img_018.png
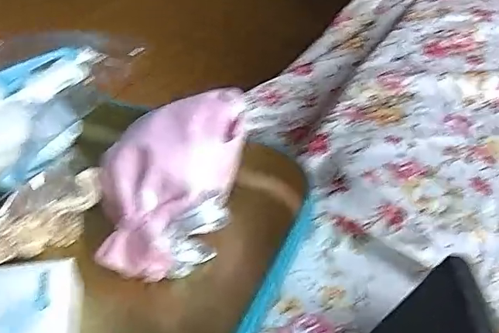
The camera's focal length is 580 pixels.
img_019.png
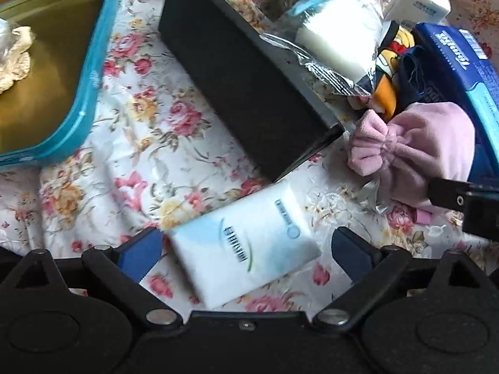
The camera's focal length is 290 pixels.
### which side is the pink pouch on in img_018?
Left.

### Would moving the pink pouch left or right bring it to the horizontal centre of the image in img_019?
Left.

